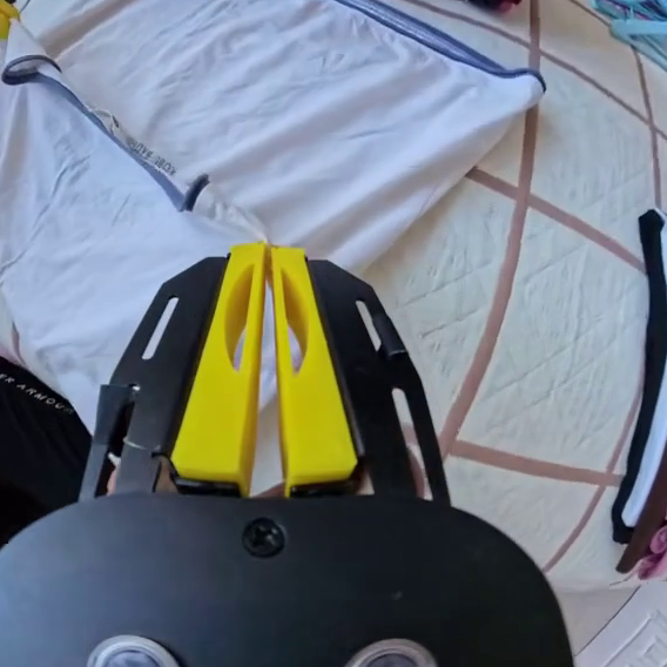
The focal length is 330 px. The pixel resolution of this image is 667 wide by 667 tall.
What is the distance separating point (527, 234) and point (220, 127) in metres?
0.248

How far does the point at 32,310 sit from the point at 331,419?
0.279m

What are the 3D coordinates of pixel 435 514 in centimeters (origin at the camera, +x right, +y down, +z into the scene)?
(1.9, 3.3, 5.5)

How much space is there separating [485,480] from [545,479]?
0.059m

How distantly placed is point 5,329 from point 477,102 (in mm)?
474

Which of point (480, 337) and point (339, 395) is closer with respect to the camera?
point (339, 395)

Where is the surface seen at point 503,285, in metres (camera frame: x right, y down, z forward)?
(0.125, -0.031, 0.229)

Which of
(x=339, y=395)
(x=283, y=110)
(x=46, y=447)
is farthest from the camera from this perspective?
(x=46, y=447)

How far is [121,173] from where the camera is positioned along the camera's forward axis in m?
0.198

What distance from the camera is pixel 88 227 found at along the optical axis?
0.203 meters

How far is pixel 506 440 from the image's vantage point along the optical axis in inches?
9.13

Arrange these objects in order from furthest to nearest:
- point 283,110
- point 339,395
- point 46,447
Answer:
point 46,447 > point 283,110 > point 339,395

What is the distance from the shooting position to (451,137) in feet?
0.710

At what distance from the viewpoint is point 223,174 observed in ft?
0.672

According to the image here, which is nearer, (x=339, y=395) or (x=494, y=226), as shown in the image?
(x=339, y=395)

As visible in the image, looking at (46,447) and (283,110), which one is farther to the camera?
(46,447)

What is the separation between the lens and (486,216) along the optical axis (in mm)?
228

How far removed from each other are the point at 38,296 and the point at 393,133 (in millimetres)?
316

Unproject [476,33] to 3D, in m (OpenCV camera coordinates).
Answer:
(0.158, -0.281, 0.228)

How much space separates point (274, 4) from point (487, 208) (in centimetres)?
27.0

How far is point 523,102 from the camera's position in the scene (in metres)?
0.211

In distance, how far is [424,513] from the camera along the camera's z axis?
0.055 metres

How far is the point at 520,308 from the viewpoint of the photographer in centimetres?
23.0
